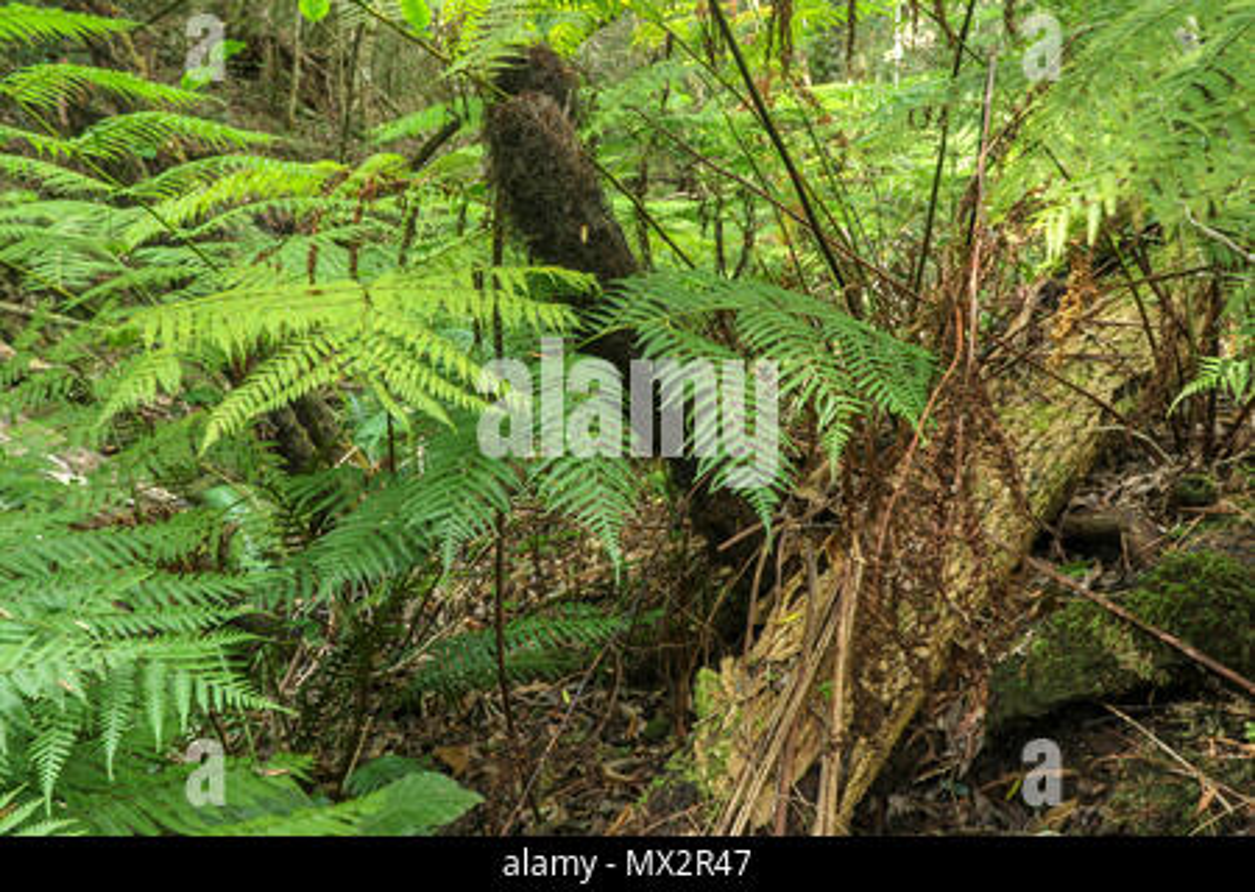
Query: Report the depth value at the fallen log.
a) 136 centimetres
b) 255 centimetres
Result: b
